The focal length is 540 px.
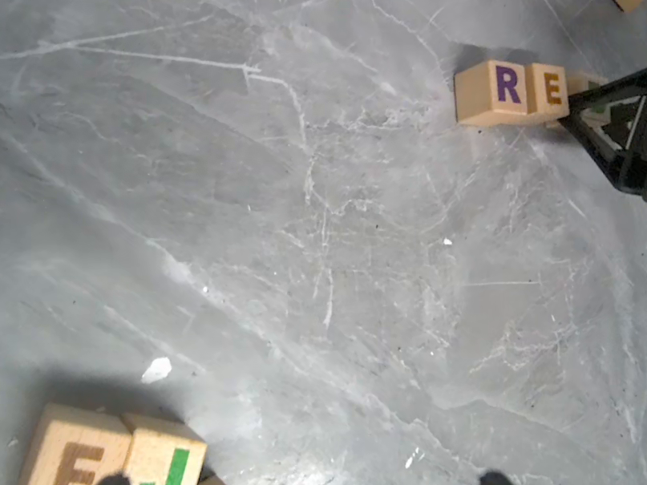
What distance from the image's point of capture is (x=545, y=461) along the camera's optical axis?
35.3 cm

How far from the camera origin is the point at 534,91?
0.32 metres

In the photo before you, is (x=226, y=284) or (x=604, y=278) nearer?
(x=226, y=284)

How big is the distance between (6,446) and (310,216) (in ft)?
0.51

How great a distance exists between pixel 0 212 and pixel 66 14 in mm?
82

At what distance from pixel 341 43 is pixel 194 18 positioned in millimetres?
83

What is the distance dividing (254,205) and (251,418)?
93 millimetres

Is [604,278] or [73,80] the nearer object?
[73,80]

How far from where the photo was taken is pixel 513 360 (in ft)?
1.13

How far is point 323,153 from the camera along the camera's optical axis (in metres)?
0.28

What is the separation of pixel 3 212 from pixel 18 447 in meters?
0.08

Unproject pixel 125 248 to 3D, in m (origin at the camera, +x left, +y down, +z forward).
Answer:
(0.085, 0.001, 0.230)

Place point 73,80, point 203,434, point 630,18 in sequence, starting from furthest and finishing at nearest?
point 630,18 > point 203,434 > point 73,80

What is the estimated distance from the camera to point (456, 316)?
32.2cm

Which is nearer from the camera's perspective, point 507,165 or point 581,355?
point 507,165

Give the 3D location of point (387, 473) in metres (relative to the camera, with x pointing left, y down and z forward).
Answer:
(-0.033, 0.112, 0.293)

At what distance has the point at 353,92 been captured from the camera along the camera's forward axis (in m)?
0.29

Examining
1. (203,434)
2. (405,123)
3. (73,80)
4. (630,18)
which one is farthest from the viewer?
(630,18)

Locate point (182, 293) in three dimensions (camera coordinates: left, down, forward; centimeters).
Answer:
(6.4, 2.0, 24.2)

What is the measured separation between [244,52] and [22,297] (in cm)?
14.3

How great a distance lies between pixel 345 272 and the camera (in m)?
0.28

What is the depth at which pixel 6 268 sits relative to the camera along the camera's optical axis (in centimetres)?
20.8

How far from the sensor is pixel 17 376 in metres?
0.21
